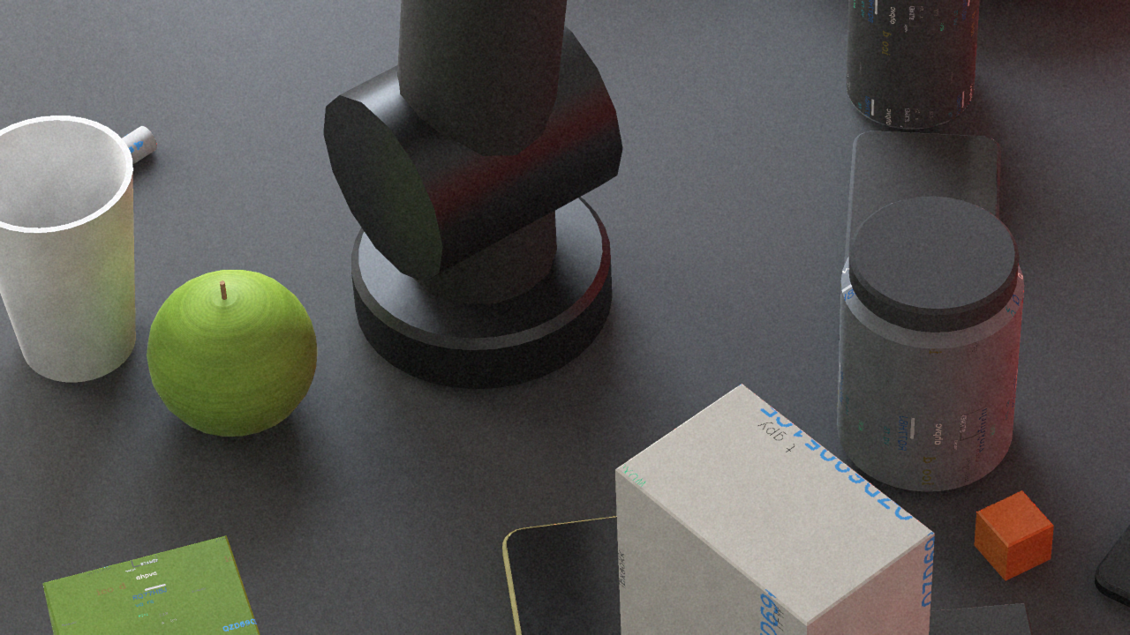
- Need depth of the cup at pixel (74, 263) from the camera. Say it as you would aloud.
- One hundred sixty-nine centimetres
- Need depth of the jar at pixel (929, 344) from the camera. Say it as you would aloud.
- One hundred sixty-two centimetres
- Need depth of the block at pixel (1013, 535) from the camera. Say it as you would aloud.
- One hundred sixty-four centimetres
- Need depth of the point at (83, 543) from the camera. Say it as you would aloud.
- One hundred sixty-nine centimetres
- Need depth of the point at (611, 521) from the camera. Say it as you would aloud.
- One hundred sixty-seven centimetres
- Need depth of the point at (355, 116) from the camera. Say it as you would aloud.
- One hundred sixty-eight centimetres
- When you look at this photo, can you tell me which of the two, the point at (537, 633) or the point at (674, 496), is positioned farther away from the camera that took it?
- The point at (537, 633)
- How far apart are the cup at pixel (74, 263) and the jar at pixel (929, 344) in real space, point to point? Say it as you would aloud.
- Forty centimetres
